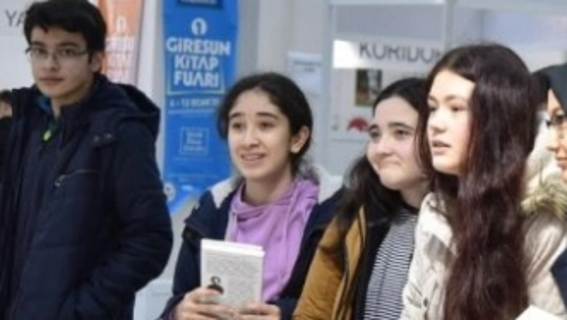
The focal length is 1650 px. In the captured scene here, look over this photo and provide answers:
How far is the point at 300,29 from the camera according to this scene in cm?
677

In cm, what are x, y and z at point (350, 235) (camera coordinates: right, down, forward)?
(14, 16, 356)

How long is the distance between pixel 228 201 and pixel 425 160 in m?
0.75

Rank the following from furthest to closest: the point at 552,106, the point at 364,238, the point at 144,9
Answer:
the point at 144,9, the point at 364,238, the point at 552,106

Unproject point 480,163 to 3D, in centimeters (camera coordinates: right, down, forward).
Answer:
(36, 1, 305)

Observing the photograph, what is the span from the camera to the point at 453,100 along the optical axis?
3119mm

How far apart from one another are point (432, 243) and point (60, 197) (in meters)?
1.20

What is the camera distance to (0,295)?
13.7ft

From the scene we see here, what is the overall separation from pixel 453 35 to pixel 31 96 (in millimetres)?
2352

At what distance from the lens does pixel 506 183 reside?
3.03 m

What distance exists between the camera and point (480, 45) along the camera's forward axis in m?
3.18

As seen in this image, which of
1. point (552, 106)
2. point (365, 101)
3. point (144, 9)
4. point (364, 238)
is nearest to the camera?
point (552, 106)

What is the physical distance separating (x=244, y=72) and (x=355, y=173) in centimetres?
292

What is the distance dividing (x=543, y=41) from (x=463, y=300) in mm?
5438

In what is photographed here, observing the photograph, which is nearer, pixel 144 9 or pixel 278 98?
pixel 278 98

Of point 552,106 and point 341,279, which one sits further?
point 341,279

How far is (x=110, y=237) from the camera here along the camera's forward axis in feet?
13.5

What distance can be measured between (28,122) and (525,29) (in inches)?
181

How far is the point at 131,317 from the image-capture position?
4153 millimetres

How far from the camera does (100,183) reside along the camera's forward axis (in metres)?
4.03

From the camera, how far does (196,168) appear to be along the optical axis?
6.35 meters

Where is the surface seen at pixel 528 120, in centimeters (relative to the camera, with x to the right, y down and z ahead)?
(46, -7, 311)

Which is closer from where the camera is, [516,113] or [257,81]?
[516,113]
